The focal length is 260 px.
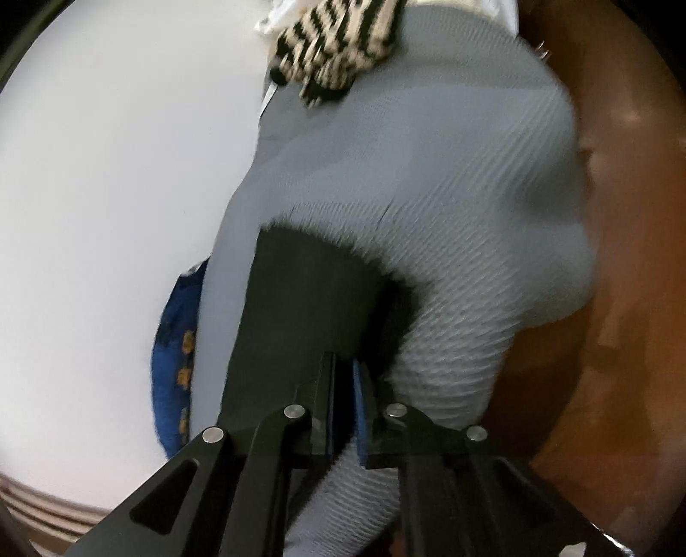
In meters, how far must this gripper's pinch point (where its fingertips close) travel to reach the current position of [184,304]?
0.478

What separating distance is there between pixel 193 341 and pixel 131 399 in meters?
0.349

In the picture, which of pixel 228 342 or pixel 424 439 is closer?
pixel 424 439

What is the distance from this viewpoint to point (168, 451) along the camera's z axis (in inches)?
19.53

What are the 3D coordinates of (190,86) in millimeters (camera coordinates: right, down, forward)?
(-336, -443, 385)

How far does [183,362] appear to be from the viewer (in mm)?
483

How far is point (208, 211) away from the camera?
512 millimetres

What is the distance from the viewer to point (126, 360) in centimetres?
48.9

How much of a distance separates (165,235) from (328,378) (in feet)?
1.808

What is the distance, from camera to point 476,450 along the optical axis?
2.38 inches

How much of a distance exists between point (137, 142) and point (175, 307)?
37.6 cm

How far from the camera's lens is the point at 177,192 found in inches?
18.15

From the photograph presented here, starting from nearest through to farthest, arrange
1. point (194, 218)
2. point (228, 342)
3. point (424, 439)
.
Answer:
point (424, 439) < point (228, 342) < point (194, 218)

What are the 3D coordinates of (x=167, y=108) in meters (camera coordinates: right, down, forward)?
(-0.379, -0.384, 0.379)

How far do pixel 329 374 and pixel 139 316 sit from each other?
609 mm

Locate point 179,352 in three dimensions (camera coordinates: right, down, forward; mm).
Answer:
(-350, 146, 477)

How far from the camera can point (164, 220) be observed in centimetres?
46.5

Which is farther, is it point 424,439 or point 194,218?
point 194,218

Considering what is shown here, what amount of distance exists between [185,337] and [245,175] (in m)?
0.376

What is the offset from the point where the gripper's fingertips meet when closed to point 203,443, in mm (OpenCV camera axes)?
(-44, 13, -66)

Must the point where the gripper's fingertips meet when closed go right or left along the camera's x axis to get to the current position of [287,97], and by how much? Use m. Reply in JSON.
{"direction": "left", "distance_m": 0.108}

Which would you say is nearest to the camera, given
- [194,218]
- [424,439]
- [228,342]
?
[424,439]

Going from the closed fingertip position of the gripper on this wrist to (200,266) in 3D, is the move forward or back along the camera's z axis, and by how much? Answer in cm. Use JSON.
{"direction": "forward", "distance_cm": 37.8}

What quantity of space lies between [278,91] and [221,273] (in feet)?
1.357

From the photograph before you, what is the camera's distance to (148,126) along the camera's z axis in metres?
0.372

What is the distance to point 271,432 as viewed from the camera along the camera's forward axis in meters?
0.072

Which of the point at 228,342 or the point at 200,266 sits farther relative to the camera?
the point at 200,266
